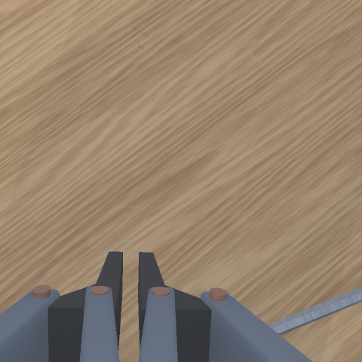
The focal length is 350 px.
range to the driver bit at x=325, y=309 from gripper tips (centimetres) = 8
